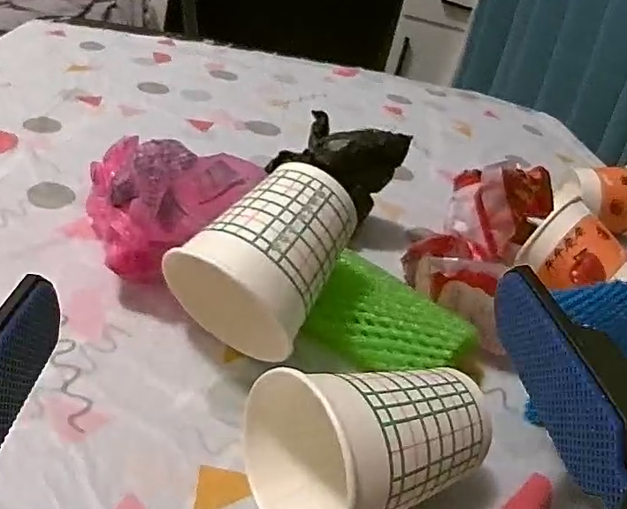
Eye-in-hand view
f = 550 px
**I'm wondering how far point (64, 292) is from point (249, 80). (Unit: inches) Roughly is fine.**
Roughly 15 inches.

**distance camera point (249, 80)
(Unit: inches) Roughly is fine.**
I'd say 23 inches.

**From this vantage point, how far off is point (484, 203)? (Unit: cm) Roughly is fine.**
35 centimeters or so.

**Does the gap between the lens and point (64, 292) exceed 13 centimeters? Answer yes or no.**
yes

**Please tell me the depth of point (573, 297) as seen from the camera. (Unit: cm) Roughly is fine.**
Roughly 25 centimeters from the viewpoint.

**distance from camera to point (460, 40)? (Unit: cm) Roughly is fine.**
147 centimeters from the camera.

